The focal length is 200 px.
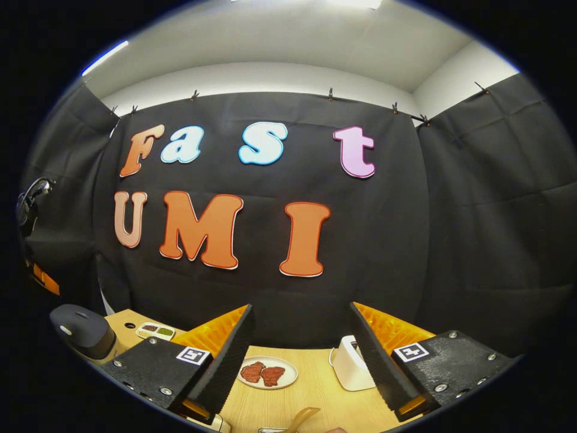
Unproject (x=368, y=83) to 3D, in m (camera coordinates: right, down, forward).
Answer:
(0.927, -1.822, 1.630)

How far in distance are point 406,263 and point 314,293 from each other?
1.381ft

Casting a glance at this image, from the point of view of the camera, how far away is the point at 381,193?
0.75 metres

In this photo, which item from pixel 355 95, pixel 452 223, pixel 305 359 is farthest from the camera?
pixel 355 95

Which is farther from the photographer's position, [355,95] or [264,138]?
[355,95]

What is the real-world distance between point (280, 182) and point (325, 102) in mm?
585

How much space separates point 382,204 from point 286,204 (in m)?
0.40

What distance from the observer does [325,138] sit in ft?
2.58

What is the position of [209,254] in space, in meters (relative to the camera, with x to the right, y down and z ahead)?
(-0.309, 0.166, 0.693)

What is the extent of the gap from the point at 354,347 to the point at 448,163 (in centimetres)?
101.0

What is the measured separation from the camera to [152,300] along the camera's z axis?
66.4 cm

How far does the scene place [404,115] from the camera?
2.855 feet

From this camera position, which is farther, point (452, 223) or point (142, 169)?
point (142, 169)

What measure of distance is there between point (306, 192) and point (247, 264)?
1.272 feet

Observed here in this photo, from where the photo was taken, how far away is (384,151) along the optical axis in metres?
0.79

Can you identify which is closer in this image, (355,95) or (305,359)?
(305,359)

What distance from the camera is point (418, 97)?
5.203ft

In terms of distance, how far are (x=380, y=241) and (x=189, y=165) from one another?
88.2cm

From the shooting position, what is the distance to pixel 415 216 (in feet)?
2.42

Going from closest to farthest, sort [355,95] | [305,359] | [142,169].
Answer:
[305,359]
[142,169]
[355,95]

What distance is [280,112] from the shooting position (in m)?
0.81

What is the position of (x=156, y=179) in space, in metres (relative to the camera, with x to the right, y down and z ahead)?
(-0.608, -0.195, 0.718)

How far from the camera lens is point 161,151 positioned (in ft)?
2.42
